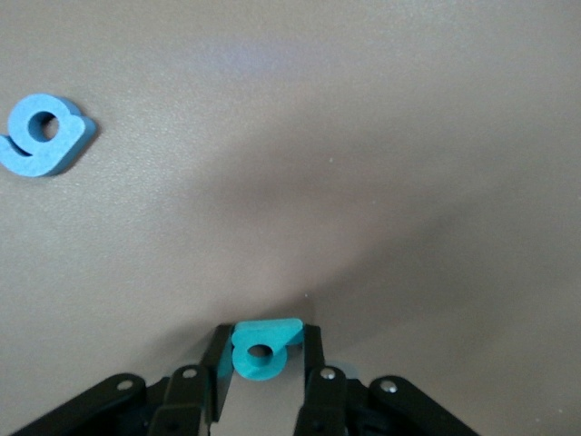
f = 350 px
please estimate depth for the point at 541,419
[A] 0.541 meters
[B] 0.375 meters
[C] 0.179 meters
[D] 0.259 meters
C
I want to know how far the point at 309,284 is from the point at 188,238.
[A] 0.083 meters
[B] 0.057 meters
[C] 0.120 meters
B
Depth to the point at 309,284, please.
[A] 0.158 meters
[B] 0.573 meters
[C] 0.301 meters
A
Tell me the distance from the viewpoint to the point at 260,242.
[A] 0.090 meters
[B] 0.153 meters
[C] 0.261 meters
B
